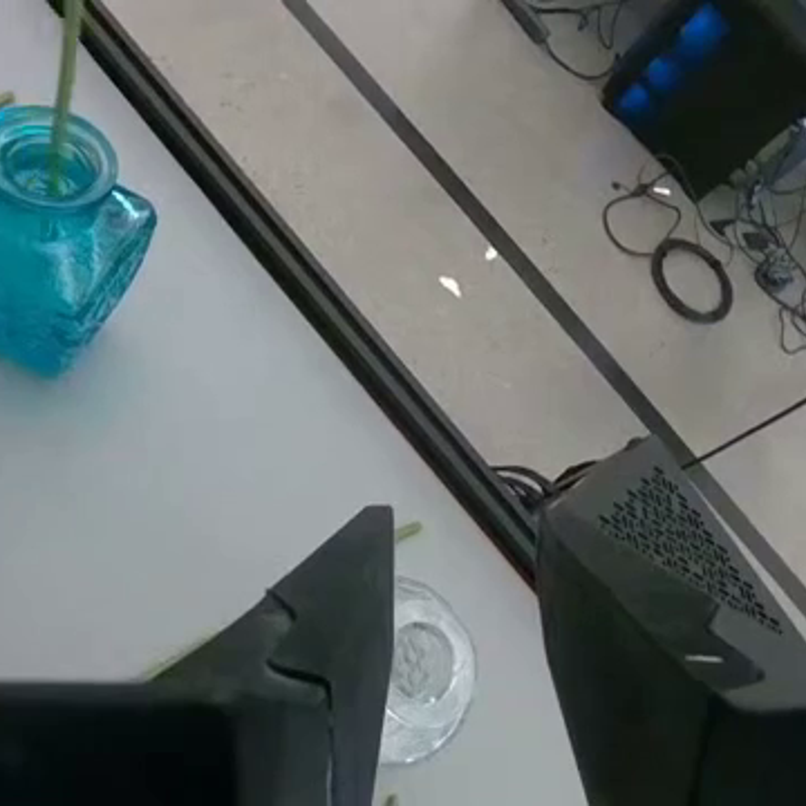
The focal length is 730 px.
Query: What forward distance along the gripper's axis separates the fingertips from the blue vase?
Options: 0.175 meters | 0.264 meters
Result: 0.175 meters
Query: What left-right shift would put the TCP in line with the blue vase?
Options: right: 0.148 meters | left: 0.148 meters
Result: left: 0.148 meters
